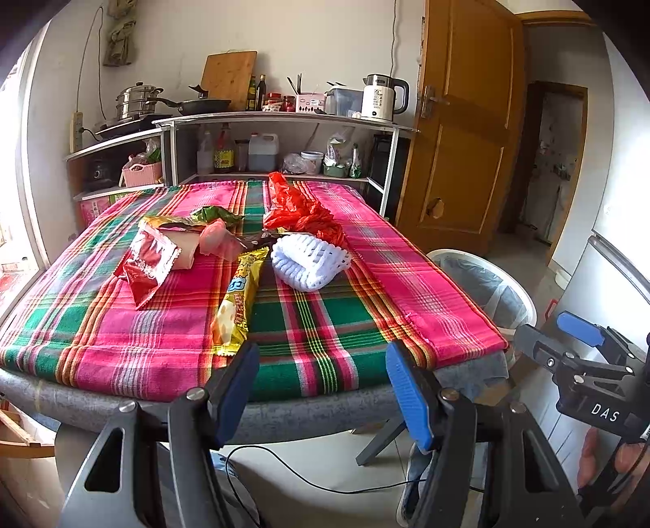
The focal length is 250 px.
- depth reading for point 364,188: 1.42 m.
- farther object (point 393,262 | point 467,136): Point 467,136.
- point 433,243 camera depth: 1.38 m.
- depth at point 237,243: 0.27 m.
